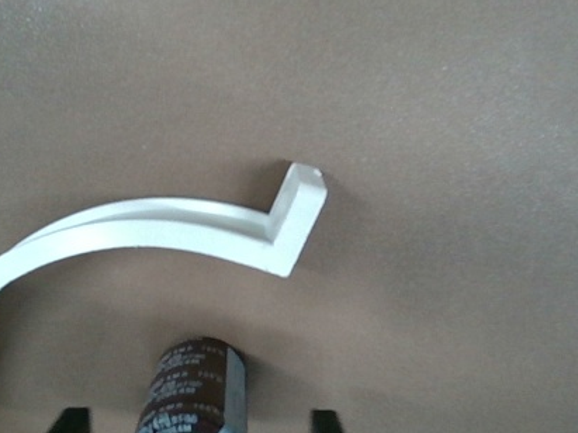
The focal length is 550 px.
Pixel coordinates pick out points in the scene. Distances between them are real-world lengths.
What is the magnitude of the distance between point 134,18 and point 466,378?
144mm

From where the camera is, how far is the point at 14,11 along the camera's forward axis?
0.463 feet

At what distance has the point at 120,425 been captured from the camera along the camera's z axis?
168 mm

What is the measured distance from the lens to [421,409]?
17.4 centimetres

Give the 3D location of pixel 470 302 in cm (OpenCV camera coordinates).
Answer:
(5.4, 2.6, 16.7)

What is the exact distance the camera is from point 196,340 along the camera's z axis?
16.2 cm

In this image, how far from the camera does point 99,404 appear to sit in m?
0.17

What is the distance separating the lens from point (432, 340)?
169 mm

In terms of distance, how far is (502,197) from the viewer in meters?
0.16

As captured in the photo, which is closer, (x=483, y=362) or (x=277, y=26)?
(x=277, y=26)

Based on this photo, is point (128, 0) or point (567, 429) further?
point (567, 429)

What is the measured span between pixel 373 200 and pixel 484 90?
0.135ft

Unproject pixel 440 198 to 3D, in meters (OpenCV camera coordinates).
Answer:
(0.043, -0.005, 0.160)

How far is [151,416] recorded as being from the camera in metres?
0.13

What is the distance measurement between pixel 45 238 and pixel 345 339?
0.09 metres

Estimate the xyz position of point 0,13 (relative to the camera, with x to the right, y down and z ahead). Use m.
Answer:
(-0.077, -0.054, 0.141)

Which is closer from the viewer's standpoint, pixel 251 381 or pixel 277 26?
pixel 277 26

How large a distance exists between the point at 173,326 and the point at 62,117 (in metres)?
0.07

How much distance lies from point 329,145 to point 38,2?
0.09 m

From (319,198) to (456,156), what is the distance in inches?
1.96

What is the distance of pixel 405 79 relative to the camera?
153mm
